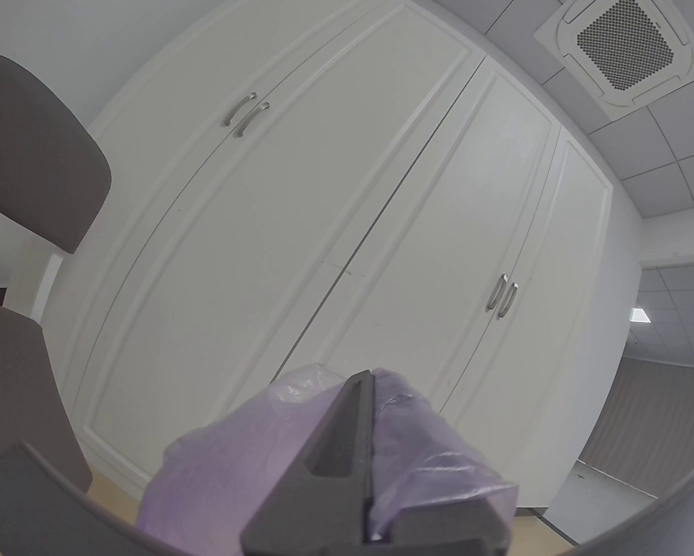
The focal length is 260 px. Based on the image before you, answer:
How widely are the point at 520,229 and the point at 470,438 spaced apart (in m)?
0.61

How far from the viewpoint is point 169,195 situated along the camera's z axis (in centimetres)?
50.2

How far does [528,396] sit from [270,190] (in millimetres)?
911

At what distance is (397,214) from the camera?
0.58 meters

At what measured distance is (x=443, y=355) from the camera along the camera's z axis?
598 mm

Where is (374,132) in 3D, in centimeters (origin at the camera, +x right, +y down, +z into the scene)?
(6.3, -35.5, 56.6)

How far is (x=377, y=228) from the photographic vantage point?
570mm

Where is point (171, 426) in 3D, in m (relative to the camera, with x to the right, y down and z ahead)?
(-0.411, 0.354, 0.507)

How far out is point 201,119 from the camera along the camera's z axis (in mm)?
507

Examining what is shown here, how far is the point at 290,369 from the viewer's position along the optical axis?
0.54 meters

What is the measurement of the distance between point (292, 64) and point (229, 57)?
0.18 meters

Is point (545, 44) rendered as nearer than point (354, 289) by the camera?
No

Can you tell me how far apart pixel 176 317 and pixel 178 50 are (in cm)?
71.1

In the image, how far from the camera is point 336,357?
0.56 m

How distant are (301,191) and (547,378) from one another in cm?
89.9

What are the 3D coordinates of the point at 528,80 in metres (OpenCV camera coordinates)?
(1.347, -1.455, 1.295)

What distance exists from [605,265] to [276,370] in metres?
2.19

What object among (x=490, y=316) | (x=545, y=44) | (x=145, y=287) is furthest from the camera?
(x=545, y=44)

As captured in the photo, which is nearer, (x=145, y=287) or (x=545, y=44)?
(x=145, y=287)

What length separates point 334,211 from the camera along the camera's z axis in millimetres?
556

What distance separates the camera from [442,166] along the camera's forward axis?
59.2 cm

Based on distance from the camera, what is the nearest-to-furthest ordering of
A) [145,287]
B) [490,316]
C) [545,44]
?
[145,287]
[490,316]
[545,44]

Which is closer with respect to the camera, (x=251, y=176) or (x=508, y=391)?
(x=251, y=176)
